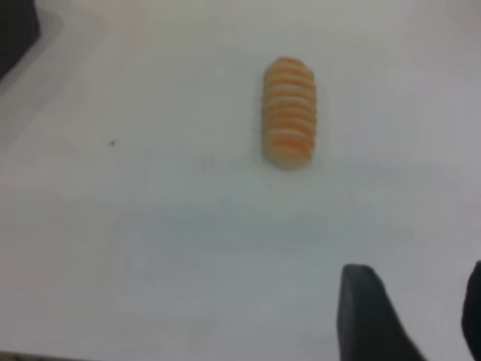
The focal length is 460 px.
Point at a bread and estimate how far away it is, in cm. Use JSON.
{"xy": [287, 111], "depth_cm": 51.5}
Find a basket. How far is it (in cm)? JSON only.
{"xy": [16, 29], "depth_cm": 59.2}
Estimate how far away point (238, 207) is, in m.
0.50
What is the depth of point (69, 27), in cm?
65.4
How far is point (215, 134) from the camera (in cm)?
55.4
